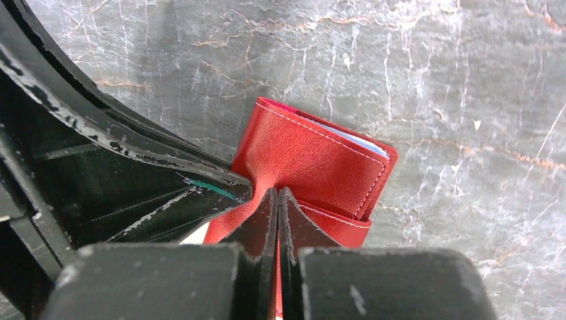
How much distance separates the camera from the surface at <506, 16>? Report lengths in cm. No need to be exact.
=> Roughly 13 centimetres.
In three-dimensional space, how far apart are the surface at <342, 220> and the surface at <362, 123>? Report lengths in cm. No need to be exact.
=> Roughly 5 centimetres.
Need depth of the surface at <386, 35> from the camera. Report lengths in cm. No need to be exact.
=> Roughly 14 centimetres.
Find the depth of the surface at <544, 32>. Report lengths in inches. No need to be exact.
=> Roughly 5 inches.
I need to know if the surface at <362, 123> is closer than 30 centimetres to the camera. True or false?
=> True.
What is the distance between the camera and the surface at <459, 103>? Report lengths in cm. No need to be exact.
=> Roughly 14 centimetres.
